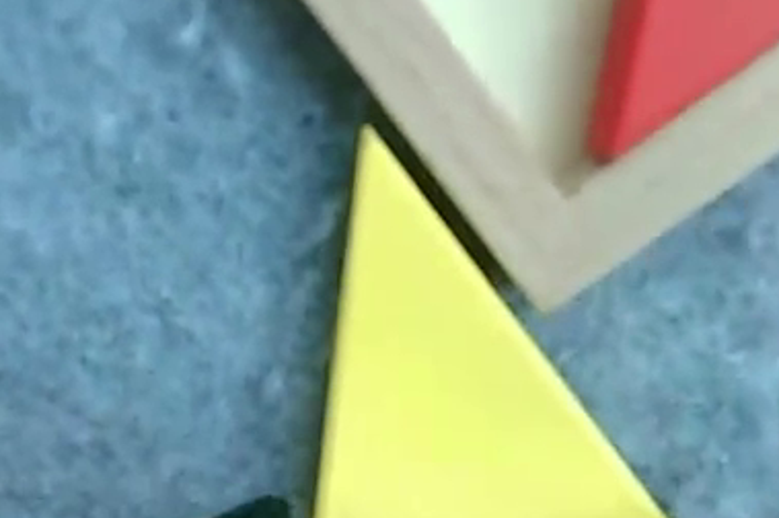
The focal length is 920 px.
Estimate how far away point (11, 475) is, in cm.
12.0
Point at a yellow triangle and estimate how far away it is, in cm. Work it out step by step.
Pixel: (455, 512)
Edges: (320, 473), (667, 515)
Size in pixels = √((667 - 320)² + (515 - 473)²) = 350 px
Actual size ≈ 4.3 cm
Distance from the camera = focal length × actual size / size in pixels = 920 × 4.3 / 350 = 11.3 cm
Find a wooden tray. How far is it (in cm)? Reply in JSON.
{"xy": [486, 204], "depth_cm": 9.9}
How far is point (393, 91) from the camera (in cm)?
9.5
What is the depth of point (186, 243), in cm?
10.9
